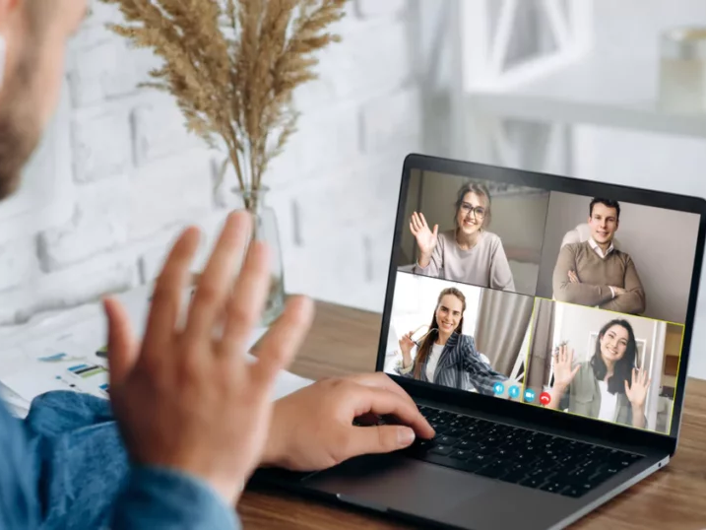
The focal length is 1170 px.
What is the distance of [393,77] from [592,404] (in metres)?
1.15

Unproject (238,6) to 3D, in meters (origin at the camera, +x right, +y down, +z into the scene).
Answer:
(-0.14, -0.32, 1.46)

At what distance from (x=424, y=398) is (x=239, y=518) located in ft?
0.89

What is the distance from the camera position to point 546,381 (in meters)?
1.11

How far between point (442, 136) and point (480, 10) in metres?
0.26

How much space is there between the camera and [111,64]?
1534 millimetres

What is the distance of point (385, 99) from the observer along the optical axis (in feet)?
6.92

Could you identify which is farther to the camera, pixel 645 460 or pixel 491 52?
pixel 491 52

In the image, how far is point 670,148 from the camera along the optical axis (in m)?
2.71

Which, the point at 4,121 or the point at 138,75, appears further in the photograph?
the point at 138,75

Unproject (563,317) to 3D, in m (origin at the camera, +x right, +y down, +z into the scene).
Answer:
(0.20, 0.05, 1.09)

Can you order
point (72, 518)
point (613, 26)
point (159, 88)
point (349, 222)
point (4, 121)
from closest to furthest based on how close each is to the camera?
point (4, 121) < point (72, 518) < point (159, 88) < point (349, 222) < point (613, 26)

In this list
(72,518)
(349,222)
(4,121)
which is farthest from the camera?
(349,222)

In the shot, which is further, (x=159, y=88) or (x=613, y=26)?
(x=613, y=26)

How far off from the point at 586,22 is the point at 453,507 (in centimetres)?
170

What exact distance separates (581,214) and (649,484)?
25cm

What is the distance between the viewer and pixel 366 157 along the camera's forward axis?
210 centimetres

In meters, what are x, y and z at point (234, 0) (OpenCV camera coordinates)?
(-0.17, -0.38, 1.68)

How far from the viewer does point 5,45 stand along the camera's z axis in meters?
0.66

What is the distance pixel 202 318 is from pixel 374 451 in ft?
1.42

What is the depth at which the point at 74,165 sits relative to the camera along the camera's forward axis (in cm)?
151

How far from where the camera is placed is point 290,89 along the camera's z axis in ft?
4.66

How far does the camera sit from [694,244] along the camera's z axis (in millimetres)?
1057
